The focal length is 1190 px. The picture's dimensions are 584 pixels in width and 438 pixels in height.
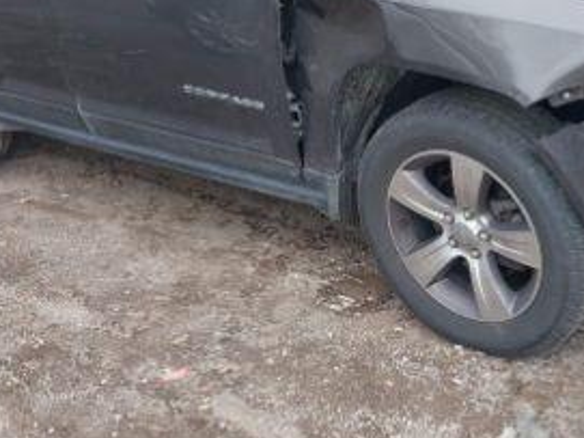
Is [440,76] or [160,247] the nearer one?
[440,76]

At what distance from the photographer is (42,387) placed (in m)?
3.77

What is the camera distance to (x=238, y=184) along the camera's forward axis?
4.03m

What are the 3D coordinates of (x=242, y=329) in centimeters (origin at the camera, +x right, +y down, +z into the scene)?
(-16, 35, 388)

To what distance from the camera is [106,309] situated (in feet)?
13.6

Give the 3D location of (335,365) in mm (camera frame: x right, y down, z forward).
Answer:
(130, 434, 3601)

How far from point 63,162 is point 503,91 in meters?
2.93

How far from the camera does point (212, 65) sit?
3752 mm

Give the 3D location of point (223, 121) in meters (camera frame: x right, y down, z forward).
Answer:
(-0.22, -0.32, 3.87)

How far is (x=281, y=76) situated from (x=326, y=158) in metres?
0.29

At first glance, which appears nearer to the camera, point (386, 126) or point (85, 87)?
point (386, 126)

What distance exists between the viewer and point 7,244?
476cm

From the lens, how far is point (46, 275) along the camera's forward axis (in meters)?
4.47

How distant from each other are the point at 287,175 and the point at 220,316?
0.53 m

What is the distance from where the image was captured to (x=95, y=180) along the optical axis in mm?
5199

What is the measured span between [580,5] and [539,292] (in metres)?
0.81

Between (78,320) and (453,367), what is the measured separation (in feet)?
4.45

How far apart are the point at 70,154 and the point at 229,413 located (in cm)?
236

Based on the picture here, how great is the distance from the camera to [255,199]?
4.73 metres

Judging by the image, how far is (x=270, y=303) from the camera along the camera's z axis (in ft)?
13.1

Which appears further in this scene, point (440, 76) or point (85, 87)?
point (85, 87)
